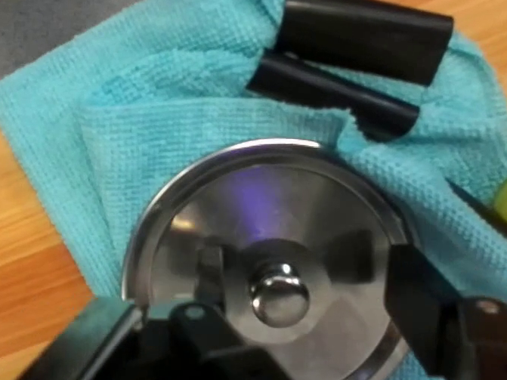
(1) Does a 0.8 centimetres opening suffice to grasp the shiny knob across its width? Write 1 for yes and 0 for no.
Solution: 0
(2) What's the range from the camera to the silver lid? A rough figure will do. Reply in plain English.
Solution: Close to 19 centimetres.
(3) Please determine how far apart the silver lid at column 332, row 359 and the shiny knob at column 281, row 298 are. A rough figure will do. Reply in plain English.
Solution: Around 3 centimetres, point to point.
